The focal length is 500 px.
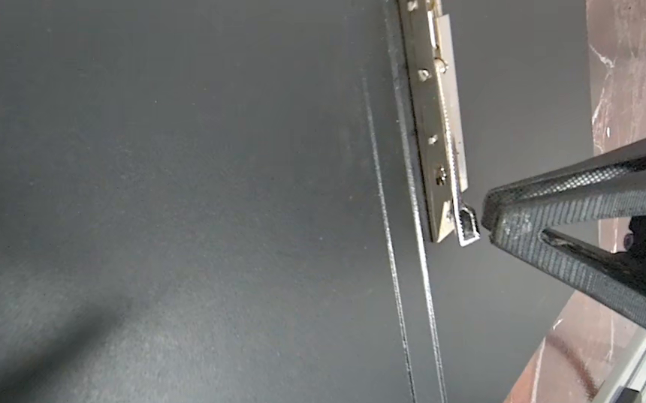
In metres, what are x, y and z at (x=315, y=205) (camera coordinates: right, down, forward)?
(-0.004, 0.001, 0.172)

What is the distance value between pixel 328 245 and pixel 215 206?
52 millimetres

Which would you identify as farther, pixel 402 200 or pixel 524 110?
pixel 524 110

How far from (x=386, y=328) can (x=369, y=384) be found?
2.1cm

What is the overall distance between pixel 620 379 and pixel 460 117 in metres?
0.332

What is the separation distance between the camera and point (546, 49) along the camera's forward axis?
334mm

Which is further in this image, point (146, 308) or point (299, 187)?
point (299, 187)

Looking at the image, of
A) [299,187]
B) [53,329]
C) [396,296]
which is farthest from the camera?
[396,296]

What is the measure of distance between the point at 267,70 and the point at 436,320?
0.138 metres

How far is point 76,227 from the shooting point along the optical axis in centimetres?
10.4

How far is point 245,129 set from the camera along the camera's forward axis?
14.5cm

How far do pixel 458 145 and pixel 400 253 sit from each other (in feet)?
0.187

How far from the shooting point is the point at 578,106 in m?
0.383

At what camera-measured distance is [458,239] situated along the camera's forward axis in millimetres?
253

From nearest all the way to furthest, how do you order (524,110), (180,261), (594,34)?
(180,261), (524,110), (594,34)

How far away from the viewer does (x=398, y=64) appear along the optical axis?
0.210 metres

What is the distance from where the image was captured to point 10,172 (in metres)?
0.091

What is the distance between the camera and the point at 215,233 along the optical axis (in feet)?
0.453

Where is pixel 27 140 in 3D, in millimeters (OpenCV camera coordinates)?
(-61, -12, 94)

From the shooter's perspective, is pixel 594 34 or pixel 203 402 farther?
pixel 594 34

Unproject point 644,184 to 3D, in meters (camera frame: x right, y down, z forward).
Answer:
(0.103, -0.006, 0.211)

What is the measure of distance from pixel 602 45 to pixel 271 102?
1.143ft

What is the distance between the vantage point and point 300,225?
166 millimetres
